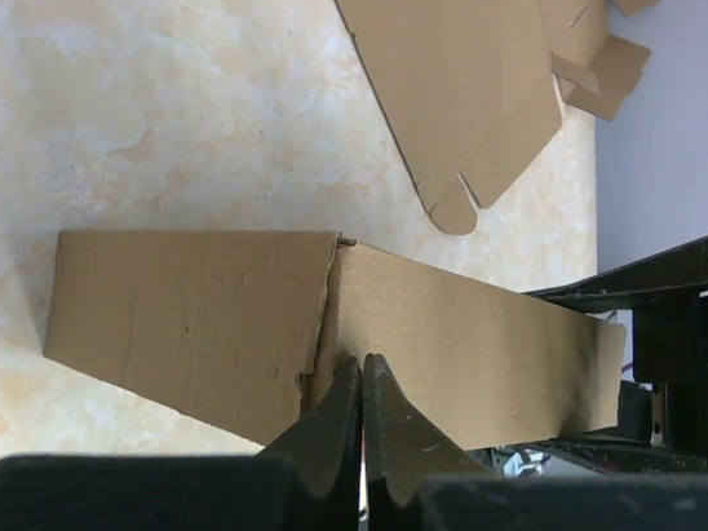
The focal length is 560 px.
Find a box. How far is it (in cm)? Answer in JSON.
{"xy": [208, 318], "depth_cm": 17.6}
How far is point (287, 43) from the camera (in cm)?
34.9
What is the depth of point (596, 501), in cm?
3.2
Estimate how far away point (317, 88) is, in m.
0.372
